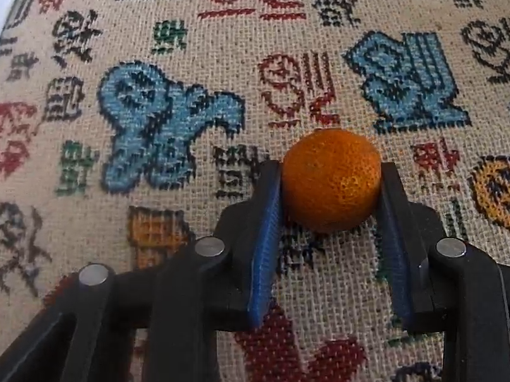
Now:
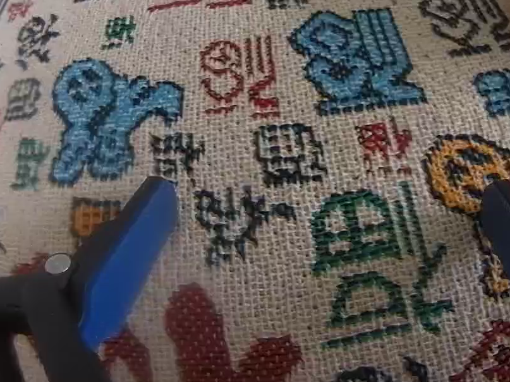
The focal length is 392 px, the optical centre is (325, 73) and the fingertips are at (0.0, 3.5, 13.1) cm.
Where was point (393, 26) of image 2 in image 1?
[439, 51]
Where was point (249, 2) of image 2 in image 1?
[303, 16]
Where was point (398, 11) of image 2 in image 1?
[443, 36]
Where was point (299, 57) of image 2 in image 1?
[356, 76]
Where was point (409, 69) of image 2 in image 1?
[455, 93]
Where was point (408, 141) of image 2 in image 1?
[456, 161]
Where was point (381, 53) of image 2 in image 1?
[430, 77]
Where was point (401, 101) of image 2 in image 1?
[449, 124]
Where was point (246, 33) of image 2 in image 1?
[303, 48]
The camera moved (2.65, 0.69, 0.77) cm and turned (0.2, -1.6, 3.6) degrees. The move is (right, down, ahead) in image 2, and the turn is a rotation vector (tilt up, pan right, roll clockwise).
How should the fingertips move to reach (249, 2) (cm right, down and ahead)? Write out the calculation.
Same point in image 1: (303, 16)
Lens distortion: small
Without the rotation = (303, 16) rotated by (-0.2, 1.6, -3.6) degrees = (310, 19)
Shift in x = 310 − 249 = 61 px
Pixels from centre = 310 − 325 = -15 px
Depth = (focal length × move right − pixels from centre × move ahead) / shift = (392 × 2.65 − (-15) × 0.77) / 61 = (1038.8 − (-11.55)) / 61 = 1050.35 / 61 = 17.2 cm
Right of the camera ≈ -3.5 cm
Down from the camera ≈ -3.2 cm
Offset = (right, down, depth) − fingertips = (-3.5, -3.2, 17.2) − (0.0, 3.5, 13.1) = (-3.5, -6.7, 4.1) cm
Between the fingers? no
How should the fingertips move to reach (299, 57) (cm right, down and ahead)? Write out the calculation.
Same point in image 1: (356, 76)
Lens distortion: small
Without the rotation = (356, 76) rotated by (-0.2, 1.6, -3.6) degrees = (367, 75)
Shift in x = 367 − 299 = 68 px
Pixels from centre = 367 − 325 = 42 px
Depth = (focal length × move right − pixels from centre × move ahead) / shift = (392 × 2.65 − 42 × 0.77) / 68 = (1038.8 − 32.34) / 68 = 1006.46 / 68 = 14.8 cm
Right of the camera = (x − centre x) × depth / focal length = (299 − 325) × 14.8 / 392 = -1.0 cm
Down from the camera = (y − centre y) × depth / focal length = (57 − 73) × 14.8 / 392 = -0.6 cm
Offset = (right, down, depth) − fingertips = (-1.0, -0.6, 14.8) − (0.0, 3.5, 13.1) = (-1.0, -4.1, 1.7) cm
Between the fingers? no
